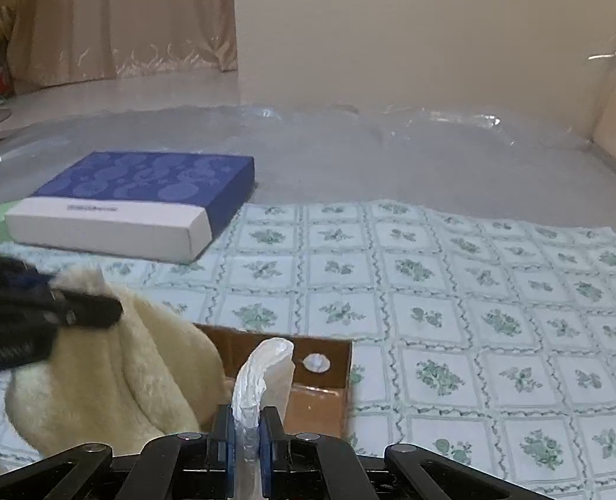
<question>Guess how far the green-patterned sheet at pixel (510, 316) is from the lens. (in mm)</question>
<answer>The depth is 510 mm.</answer>
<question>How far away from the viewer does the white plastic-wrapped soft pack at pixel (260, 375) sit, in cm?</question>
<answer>Around 13.3 cm.</answer>
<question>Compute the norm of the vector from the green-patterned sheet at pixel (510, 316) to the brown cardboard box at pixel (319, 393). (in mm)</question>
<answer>My estimate is 274 mm.</answer>
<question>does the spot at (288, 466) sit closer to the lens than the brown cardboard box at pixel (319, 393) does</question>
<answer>Yep.</answer>
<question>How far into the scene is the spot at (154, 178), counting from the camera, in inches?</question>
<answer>The camera is 27.4 in from the spot at (154, 178).</answer>
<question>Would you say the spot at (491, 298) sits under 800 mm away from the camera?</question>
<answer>Yep.</answer>
